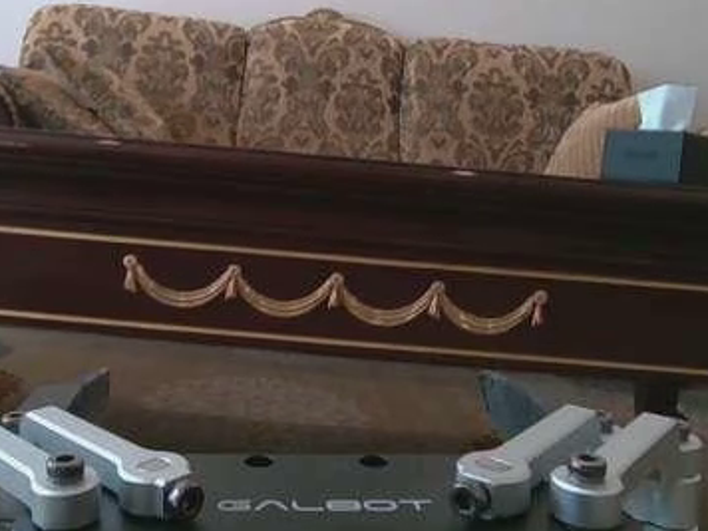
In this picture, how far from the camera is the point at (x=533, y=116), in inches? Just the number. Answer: 102.1
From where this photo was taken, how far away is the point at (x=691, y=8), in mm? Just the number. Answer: 2947
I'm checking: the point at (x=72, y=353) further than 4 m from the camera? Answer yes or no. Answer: No
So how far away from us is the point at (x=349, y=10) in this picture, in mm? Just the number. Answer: 2835
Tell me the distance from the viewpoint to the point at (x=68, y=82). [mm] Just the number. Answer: 2013
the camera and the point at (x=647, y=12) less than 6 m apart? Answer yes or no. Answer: Yes
